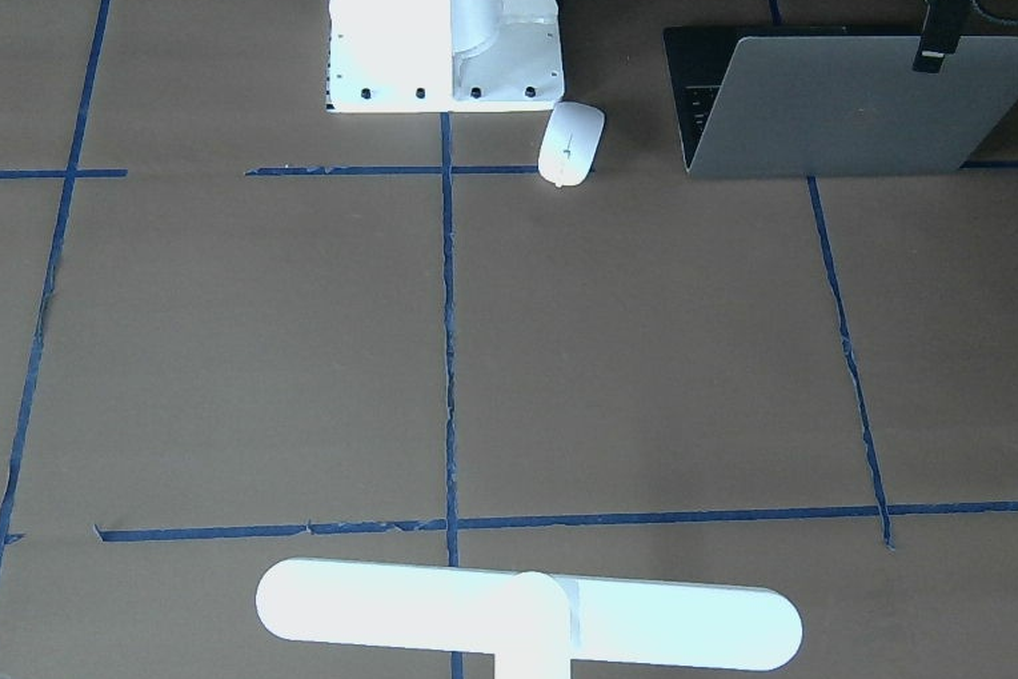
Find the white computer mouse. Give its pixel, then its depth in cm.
(570, 139), 99.2 cm
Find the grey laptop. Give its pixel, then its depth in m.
(761, 100), 0.875 m
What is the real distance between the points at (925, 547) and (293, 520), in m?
0.58
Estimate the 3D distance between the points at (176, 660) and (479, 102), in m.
0.65
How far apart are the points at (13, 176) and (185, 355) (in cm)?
29.5
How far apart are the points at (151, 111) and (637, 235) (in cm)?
55.0
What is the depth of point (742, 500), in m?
0.85
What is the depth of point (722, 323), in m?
0.93
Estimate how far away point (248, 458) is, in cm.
85.0
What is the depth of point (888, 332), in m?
0.94
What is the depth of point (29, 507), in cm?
82.5
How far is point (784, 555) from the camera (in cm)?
84.1
